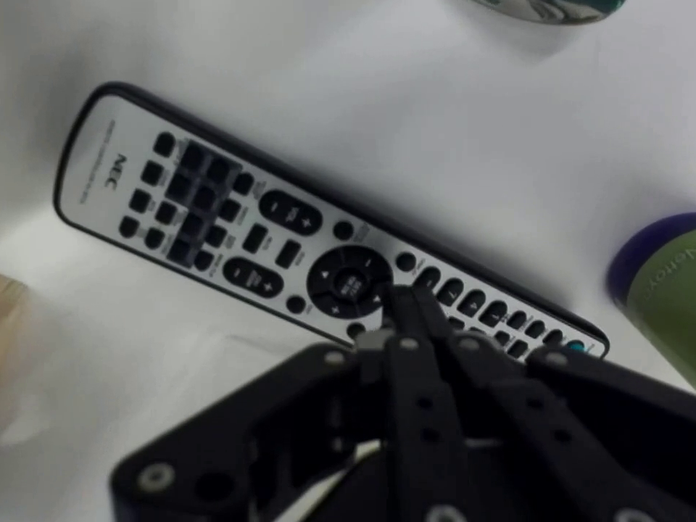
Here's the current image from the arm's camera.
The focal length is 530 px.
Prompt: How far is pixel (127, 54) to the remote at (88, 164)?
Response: 4 centimeters

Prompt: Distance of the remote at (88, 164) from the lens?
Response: 15 centimeters

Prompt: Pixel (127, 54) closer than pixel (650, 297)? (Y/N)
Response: Y

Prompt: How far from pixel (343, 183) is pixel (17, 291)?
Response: 13 centimeters

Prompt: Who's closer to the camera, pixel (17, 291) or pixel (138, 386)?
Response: pixel (17, 291)

